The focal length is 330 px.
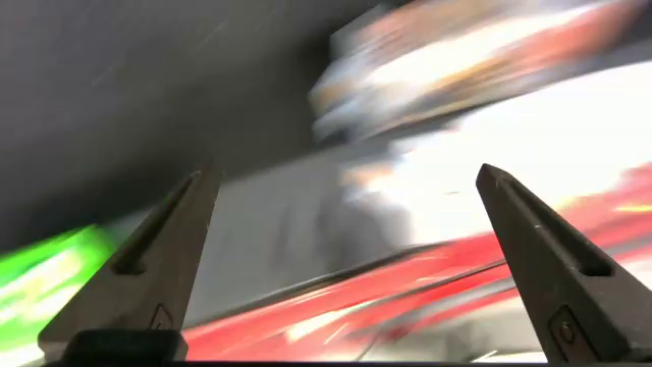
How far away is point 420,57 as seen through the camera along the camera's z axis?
0.298m

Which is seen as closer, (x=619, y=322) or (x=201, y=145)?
(x=619, y=322)

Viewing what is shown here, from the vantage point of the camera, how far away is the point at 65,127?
39.6 cm

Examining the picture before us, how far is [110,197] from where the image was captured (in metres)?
0.393

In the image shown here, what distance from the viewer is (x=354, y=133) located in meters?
0.361

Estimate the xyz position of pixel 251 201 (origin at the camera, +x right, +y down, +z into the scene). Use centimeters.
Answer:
(-8.3, 1.4, 37.0)

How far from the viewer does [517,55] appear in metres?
0.306

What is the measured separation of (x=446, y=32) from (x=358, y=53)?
0.270ft

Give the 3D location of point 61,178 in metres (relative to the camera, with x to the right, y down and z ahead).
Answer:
(-0.328, -0.012, 0.411)

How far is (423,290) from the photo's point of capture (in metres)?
0.328

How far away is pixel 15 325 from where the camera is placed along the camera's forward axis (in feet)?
0.785

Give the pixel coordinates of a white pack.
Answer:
(531, 133)

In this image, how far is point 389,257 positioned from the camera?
0.326 metres

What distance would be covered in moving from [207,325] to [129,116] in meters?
0.261

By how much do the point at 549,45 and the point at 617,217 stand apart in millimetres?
173

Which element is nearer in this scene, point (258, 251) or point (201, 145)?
point (258, 251)

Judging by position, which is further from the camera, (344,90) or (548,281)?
(344,90)
